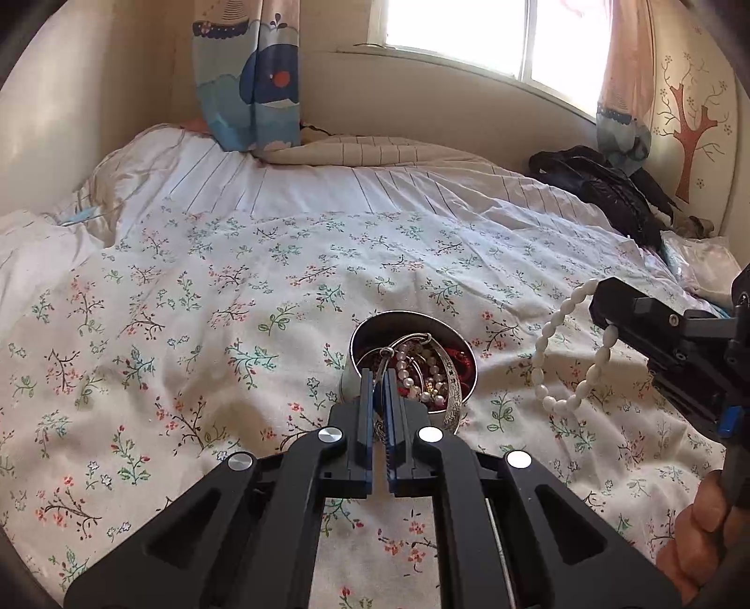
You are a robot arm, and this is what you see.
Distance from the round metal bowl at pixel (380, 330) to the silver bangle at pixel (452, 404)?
8.6 cm
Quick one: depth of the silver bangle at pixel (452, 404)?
About 18.4 cm.
